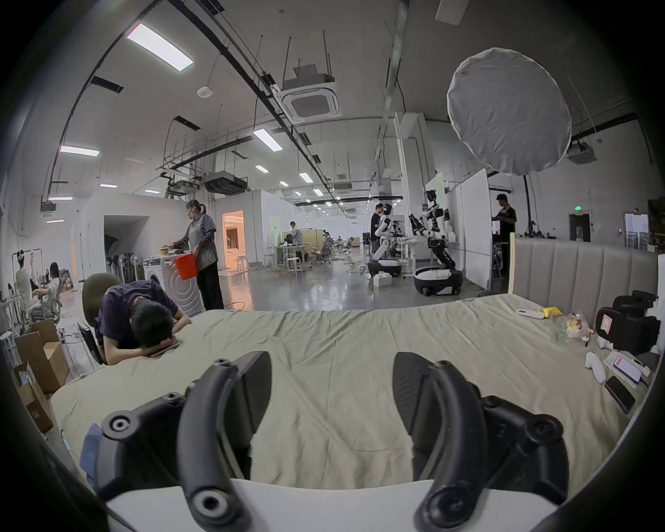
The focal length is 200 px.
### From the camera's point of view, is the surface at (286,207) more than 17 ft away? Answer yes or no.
Yes.

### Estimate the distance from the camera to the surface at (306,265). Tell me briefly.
Around 20.3 ft.

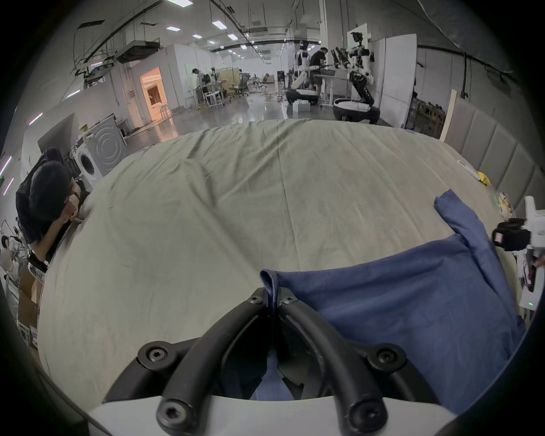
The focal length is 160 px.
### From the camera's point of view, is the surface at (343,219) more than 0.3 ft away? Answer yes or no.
Yes.

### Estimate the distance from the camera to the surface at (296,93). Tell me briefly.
Around 8.9 ft.

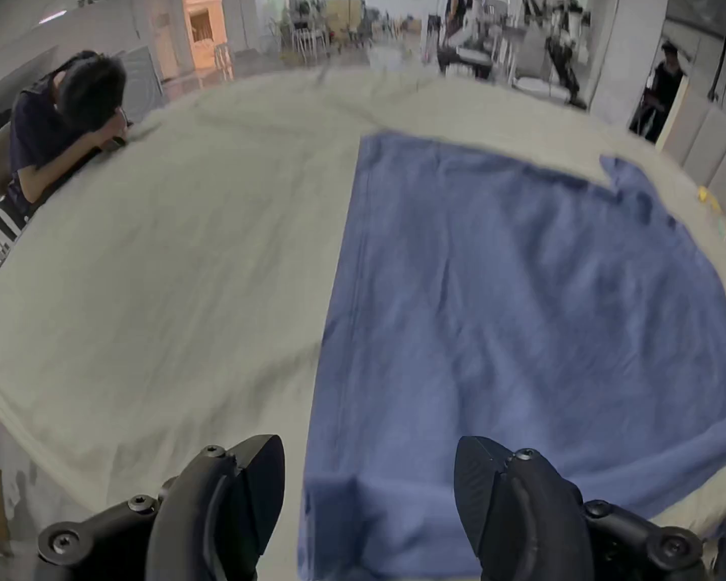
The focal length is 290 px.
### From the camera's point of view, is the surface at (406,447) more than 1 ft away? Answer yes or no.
No.

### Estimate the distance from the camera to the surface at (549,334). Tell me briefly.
Around 0.6 ft.

